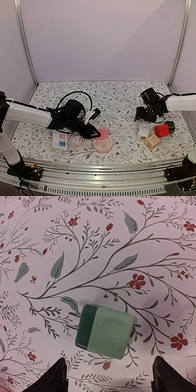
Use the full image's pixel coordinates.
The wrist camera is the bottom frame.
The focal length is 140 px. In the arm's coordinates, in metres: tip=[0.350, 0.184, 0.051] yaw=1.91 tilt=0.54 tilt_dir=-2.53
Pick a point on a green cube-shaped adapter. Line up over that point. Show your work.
Green cube-shaped adapter: pixel (105, 332)
Spot straight below the gripper: (112, 357)
Gap right in the picture: about -0.006 m
Gap up in the picture: about 0.022 m
Picture right, in the arm's axes = (cos(yaw), sin(yaw)) = (cos(1.91), sin(1.91)) = (-0.333, 0.943)
Picture up, in the arm's axes = (-sin(yaw), cos(yaw)) = (-0.943, -0.333)
Move = gap right * picture right + gap up * picture up = -0.006 * (-0.333, 0.943) + 0.022 * (-0.943, -0.333) = (-0.019, -0.013) m
Target = tip + move = (0.350, 0.184) + (-0.019, -0.013) = (0.331, 0.171) m
Length of the move = sqrt((-0.019)^2 + (-0.013)^2) = 0.023 m
Already lined up (within 0.02 m)? 0.023 >= 0.02, so no
